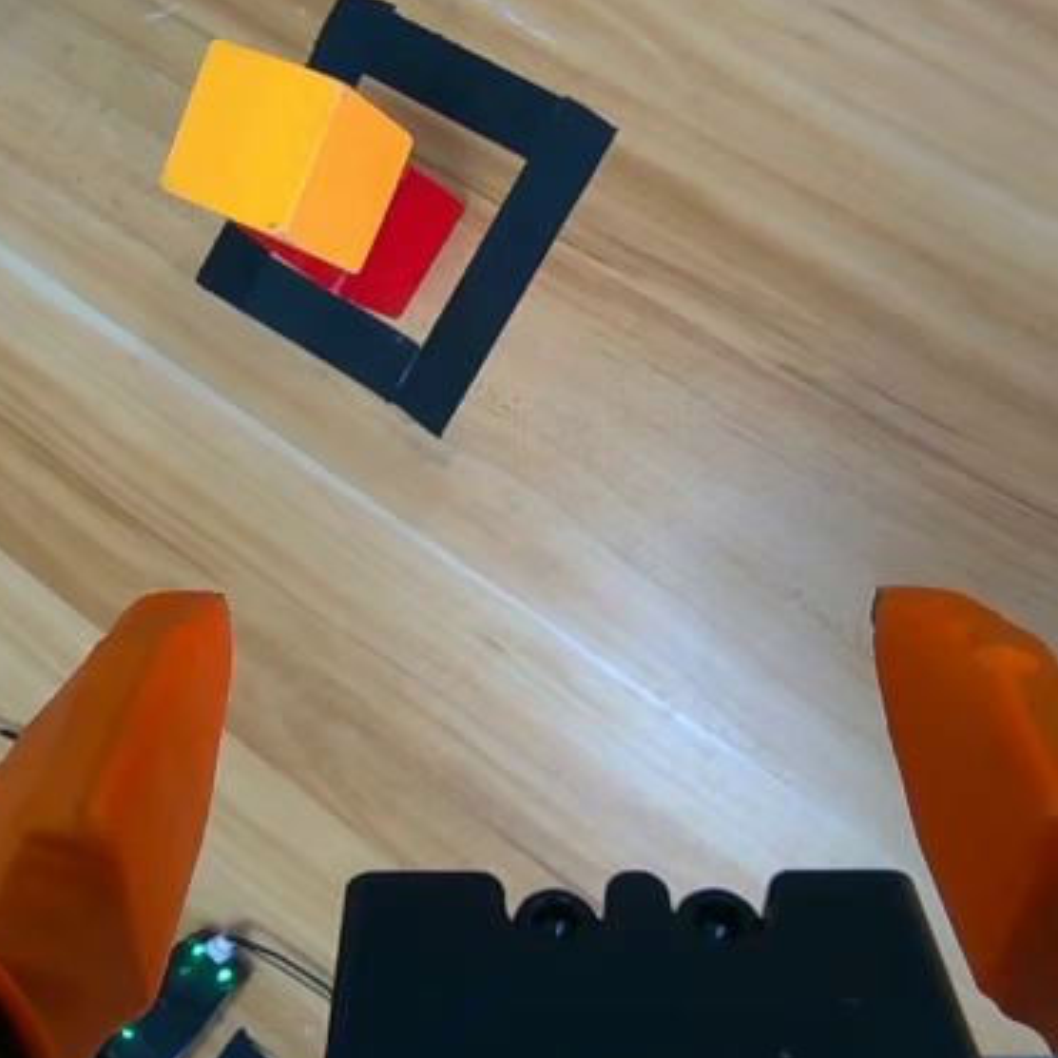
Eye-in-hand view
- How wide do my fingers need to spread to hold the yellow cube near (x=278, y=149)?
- About 54 millimetres
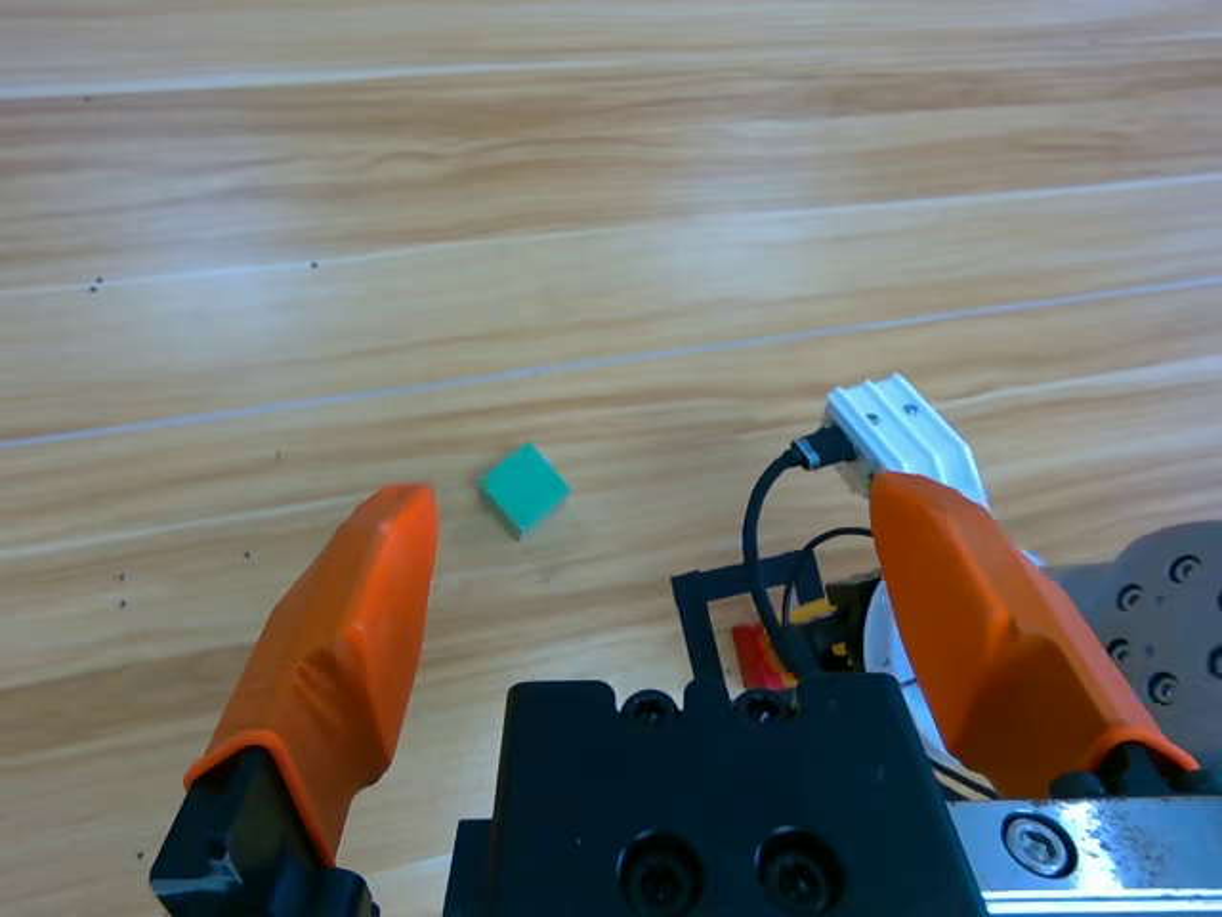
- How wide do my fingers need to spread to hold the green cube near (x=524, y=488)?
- About 44 millimetres
